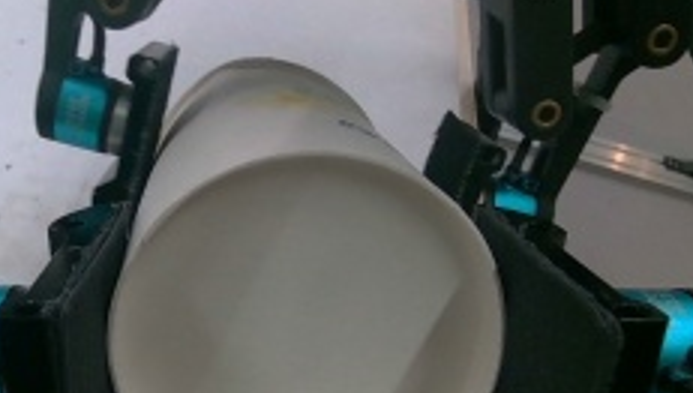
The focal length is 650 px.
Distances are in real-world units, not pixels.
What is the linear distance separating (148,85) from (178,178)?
0.055m

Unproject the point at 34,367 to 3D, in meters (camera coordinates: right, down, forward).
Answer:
(-0.035, 0.019, 0.068)

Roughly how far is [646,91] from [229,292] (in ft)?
4.880

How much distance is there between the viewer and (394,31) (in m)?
0.384

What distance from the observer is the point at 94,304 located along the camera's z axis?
0.079 m

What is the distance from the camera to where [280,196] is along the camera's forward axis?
0.238 ft

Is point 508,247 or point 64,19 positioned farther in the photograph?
point 64,19

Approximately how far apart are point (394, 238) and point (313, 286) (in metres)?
0.011

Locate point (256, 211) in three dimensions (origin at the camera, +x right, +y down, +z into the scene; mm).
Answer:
(-10, 2, 72)

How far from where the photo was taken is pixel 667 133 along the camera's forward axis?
133.3 centimetres

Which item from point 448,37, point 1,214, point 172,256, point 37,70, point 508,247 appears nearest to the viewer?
point 172,256

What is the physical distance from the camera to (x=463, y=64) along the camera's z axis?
37.8 centimetres

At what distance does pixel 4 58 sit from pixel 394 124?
0.192m

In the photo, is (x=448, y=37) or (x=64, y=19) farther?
(x=448, y=37)

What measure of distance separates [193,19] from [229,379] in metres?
0.302

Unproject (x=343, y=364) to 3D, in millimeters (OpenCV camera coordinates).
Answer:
(-1, 21, 81)

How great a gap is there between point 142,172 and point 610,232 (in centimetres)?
110.7

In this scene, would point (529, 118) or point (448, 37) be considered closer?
point (529, 118)

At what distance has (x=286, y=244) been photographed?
0.244 ft

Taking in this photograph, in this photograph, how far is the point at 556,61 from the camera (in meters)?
0.126

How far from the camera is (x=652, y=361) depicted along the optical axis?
0.251ft

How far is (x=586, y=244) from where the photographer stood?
1101 mm

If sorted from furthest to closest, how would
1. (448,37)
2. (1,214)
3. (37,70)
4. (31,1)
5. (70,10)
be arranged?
(448,37) > (31,1) > (37,70) > (1,214) > (70,10)
